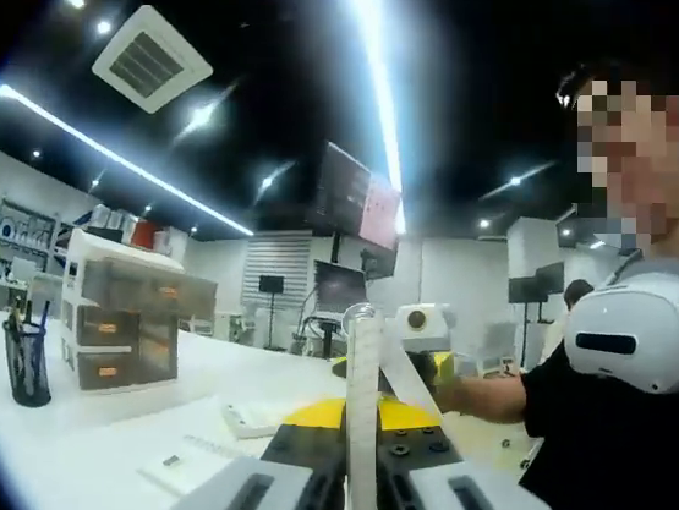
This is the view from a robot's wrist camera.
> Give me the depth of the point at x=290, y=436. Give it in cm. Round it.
7 centimetres.
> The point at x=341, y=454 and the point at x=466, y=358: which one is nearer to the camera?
The point at x=341, y=454.
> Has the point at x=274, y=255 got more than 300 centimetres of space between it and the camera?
Yep.
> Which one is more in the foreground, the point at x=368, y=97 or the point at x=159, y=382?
The point at x=159, y=382.
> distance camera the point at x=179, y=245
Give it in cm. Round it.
517 centimetres.
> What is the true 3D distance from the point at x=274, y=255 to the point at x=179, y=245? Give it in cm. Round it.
237 centimetres.
